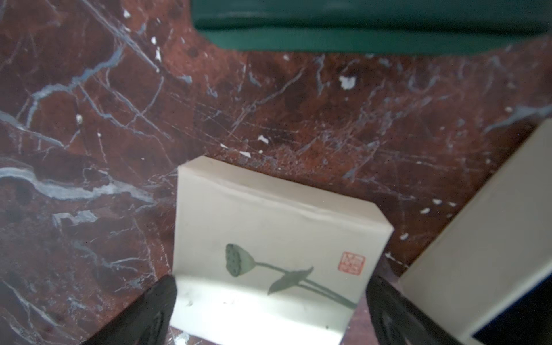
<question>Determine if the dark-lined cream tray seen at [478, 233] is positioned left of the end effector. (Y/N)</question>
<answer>N</answer>
